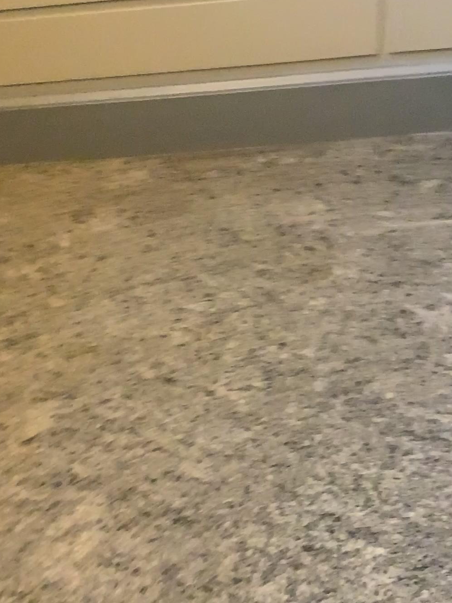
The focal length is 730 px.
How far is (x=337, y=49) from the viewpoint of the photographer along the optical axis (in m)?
3.06

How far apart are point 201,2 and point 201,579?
7.56ft

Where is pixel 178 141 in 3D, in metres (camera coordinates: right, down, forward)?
(-0.21, -0.72, 3.27)

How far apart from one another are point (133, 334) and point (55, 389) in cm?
30

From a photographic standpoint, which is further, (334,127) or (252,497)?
(334,127)

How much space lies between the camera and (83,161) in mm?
3313

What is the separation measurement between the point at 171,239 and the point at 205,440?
3.37 feet

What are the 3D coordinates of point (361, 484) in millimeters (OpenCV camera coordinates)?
(316, 426, 1683)

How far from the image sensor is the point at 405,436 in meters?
1.79

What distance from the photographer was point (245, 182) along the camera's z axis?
3.01 meters

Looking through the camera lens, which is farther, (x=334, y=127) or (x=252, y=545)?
(x=334, y=127)

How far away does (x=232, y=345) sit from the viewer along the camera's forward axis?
7.04 ft

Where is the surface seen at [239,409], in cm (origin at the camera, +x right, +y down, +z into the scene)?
(3, 29, 193)

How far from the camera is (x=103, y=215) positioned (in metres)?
2.89

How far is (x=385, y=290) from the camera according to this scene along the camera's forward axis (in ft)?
7.52

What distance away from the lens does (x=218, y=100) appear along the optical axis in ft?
10.4

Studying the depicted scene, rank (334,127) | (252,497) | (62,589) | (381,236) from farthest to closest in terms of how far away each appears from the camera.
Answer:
(334,127) > (381,236) > (252,497) > (62,589)

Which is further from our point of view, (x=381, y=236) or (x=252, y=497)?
(x=381, y=236)

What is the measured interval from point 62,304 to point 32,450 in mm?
649

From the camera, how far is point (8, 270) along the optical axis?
8.60 feet

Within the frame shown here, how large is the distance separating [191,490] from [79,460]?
0.32 m

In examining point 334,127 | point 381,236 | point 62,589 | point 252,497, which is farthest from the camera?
point 334,127

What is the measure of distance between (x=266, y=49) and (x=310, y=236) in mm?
956
